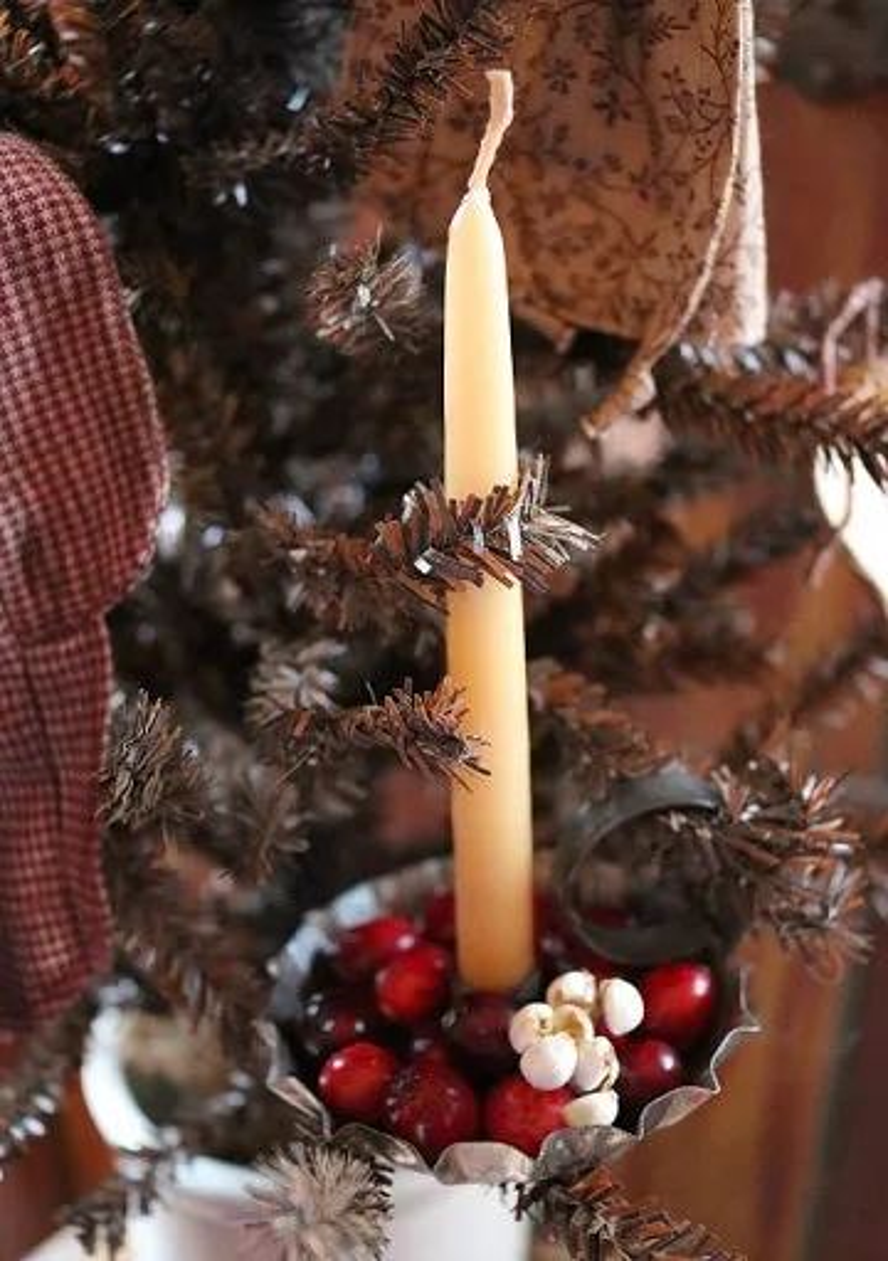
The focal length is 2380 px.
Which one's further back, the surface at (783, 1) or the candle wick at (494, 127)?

surface at (783, 1)

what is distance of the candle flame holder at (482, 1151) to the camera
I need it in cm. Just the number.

46.4

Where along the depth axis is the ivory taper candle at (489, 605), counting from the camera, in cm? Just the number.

47.9

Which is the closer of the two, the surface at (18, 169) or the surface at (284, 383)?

surface at (18, 169)

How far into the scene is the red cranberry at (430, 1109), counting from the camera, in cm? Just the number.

48.4

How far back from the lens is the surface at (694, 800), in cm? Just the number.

51.8

